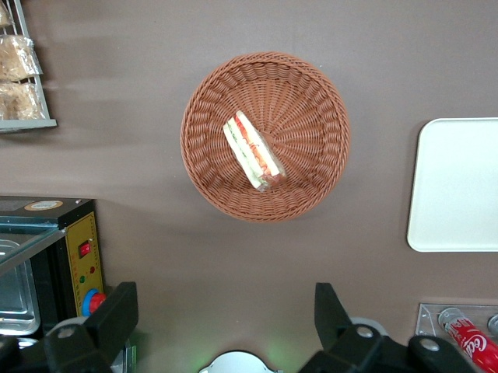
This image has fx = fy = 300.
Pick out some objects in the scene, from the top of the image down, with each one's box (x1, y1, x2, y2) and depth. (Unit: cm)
- gray metal rack: [0, 0, 57, 133], 54.8 cm
- plastic wrapped bread: [0, 35, 41, 82], 52.7 cm
- round wicker basket: [181, 52, 349, 222], 55.1 cm
- plastic wrapped bread: [0, 82, 45, 120], 53.8 cm
- wrapped sandwich: [223, 111, 286, 192], 47.0 cm
- white rectangular tray: [408, 118, 498, 252], 59.3 cm
- black yellow toaster oven: [0, 197, 105, 339], 52.0 cm
- red soda bottle: [438, 308, 498, 373], 56.5 cm

